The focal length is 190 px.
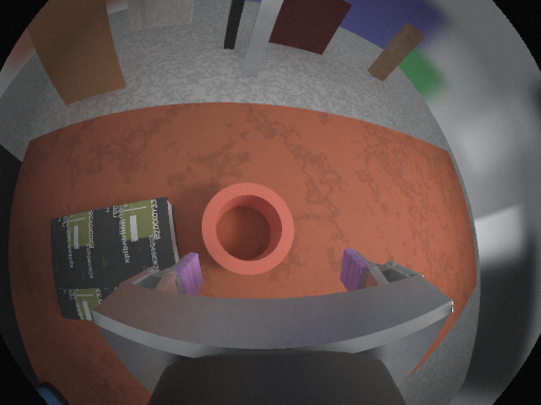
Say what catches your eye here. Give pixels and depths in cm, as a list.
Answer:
- book [109, 251]: 16.0 cm

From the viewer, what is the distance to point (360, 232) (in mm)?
304

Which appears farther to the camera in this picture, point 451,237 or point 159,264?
point 451,237

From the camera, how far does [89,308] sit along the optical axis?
0.13 m

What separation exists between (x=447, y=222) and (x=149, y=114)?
866 millimetres

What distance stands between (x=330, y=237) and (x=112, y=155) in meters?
0.38

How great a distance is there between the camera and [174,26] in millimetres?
1337

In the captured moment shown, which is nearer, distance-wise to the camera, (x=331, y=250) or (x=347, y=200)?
(x=331, y=250)

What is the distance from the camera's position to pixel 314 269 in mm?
261

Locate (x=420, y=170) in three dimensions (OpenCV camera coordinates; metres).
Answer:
(0.461, -0.099, 0.442)

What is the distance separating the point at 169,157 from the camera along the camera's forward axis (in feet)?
0.82

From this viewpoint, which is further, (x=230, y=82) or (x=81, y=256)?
(x=230, y=82)

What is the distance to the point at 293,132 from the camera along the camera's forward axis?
32.8cm

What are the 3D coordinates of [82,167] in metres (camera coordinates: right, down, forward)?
(-0.318, -0.060, 0.199)

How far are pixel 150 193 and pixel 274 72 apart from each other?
64.18 inches

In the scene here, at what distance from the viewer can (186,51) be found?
3.991 feet

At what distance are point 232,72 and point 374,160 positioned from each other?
4.629 ft

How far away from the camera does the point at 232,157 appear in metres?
0.28
